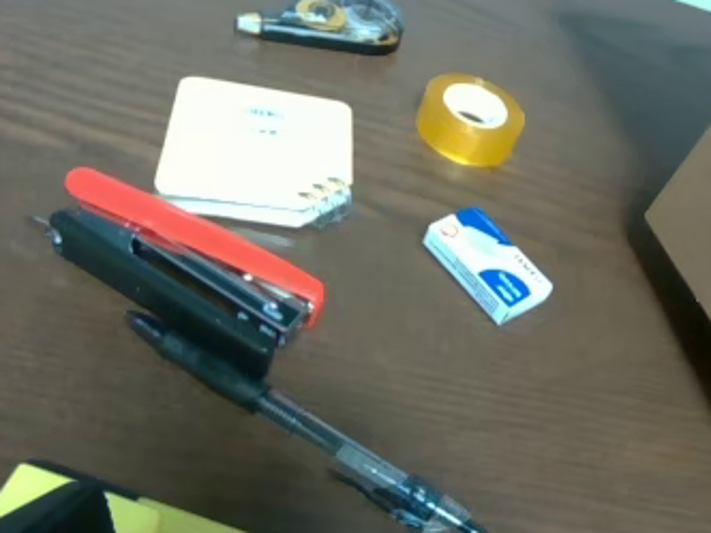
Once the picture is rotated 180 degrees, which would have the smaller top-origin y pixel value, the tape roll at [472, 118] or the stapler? The stapler.
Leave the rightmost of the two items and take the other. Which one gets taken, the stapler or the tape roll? The stapler.
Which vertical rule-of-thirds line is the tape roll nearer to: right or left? Right.
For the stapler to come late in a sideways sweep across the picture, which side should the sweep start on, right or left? Right.
